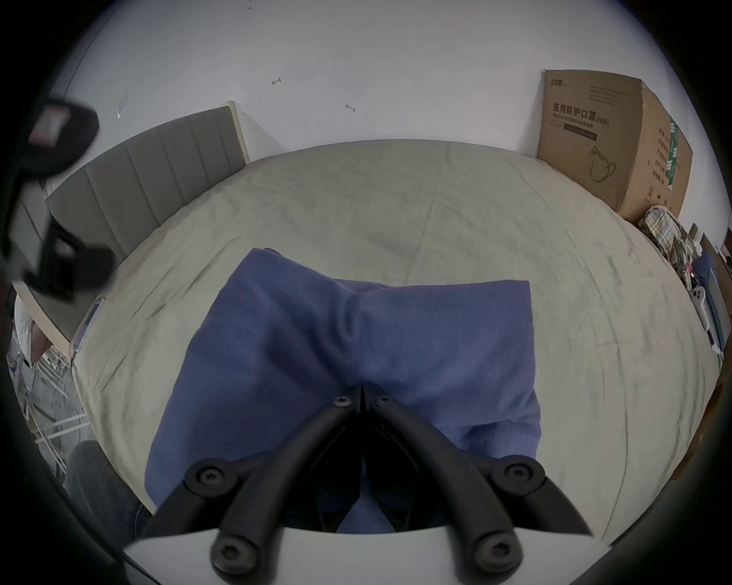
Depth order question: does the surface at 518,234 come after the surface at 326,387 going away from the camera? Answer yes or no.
yes
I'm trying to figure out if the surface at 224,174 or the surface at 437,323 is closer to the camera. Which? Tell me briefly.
Going with the surface at 437,323.
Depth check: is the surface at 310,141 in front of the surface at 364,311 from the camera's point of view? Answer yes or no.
no
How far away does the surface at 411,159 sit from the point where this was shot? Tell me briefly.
Approximately 536 millimetres.
